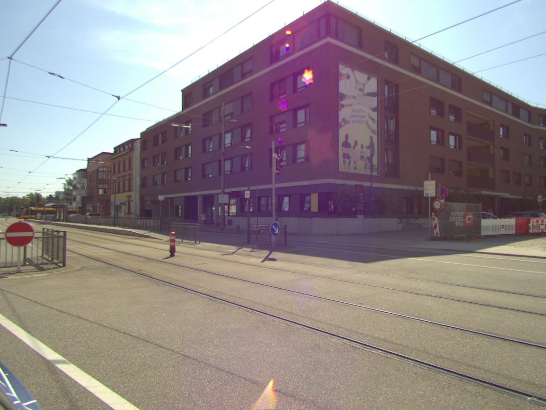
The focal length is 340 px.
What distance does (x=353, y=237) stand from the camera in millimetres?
22577

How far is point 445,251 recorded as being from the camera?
15.0 m

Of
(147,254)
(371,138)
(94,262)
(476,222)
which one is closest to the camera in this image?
(94,262)

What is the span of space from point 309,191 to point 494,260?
16.7 metres

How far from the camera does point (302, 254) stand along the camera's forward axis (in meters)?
13.0

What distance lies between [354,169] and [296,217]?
240 inches

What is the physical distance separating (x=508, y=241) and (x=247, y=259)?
46.9 feet

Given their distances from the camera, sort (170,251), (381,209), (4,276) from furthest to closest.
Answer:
(381,209), (170,251), (4,276)

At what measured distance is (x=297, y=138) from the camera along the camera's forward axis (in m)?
28.0

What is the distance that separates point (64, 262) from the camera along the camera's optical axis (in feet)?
30.3

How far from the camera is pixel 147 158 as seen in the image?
53.4m

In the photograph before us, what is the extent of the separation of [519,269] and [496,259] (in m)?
2.62

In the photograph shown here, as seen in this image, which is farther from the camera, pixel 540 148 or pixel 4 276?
pixel 540 148

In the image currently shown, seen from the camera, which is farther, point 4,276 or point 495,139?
point 495,139

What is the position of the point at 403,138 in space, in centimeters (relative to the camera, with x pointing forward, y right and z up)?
(3134, 1195, 591)

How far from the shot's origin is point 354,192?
24.6m

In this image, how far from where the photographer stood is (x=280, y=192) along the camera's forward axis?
2969cm

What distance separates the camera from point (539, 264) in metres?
10.3

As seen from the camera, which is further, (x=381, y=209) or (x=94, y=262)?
(x=381, y=209)

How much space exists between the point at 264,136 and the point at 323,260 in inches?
870

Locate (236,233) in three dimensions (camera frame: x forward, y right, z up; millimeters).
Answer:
(28009, -2998, -2266)

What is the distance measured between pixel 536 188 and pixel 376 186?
3753cm

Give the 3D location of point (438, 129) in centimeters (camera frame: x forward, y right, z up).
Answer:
(3520, 1705, 758)
